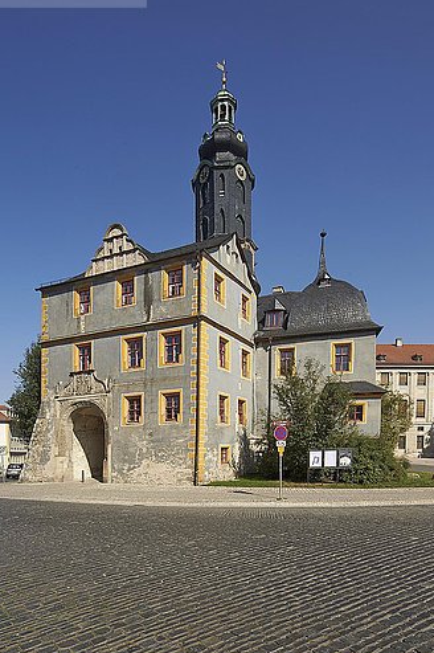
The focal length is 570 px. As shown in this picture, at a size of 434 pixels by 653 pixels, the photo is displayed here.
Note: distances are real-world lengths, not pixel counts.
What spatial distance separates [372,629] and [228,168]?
3949cm

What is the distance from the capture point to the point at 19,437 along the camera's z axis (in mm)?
56567

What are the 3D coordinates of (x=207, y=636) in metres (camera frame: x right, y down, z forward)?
(-0.10, 3.07, 5.78)

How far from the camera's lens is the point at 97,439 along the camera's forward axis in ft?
102

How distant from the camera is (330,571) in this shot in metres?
8.49

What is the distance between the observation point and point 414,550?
1025cm

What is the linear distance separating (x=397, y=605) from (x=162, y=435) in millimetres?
19255

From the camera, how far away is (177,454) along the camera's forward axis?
81.7 feet

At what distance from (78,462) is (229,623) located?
2540 centimetres

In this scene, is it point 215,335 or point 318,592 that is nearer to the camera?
point 318,592

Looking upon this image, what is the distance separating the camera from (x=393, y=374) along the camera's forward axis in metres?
69.6

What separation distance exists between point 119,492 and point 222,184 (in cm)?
2646

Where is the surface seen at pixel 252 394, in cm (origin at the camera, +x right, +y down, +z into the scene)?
(192, 369, 3151)

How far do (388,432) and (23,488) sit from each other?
56.2ft

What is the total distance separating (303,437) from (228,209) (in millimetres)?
21900

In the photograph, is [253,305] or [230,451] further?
[253,305]

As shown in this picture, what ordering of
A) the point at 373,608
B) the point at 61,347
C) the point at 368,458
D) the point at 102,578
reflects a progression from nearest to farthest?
the point at 373,608 < the point at 102,578 < the point at 368,458 < the point at 61,347

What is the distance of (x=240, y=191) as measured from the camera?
42822 mm

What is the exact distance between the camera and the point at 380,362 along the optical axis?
70.2 m

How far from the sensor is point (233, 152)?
1718 inches

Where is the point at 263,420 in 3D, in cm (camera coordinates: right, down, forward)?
(253, 505, 3100)

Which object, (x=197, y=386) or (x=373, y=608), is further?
(x=197, y=386)

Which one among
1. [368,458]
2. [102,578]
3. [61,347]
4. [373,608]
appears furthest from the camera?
[61,347]
